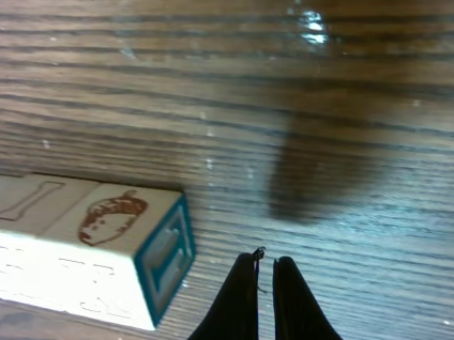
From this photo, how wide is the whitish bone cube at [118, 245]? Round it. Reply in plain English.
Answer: Roughly 4 cm.
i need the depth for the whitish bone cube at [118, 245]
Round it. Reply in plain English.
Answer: About 9 cm from the camera.
